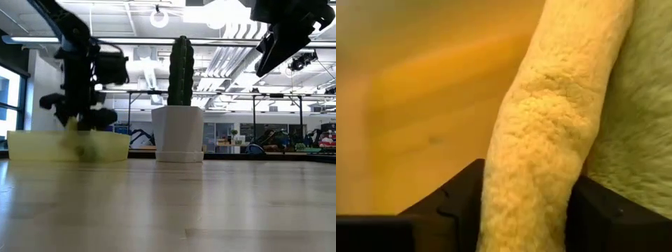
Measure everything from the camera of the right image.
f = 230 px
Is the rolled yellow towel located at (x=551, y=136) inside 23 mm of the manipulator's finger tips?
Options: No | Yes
No

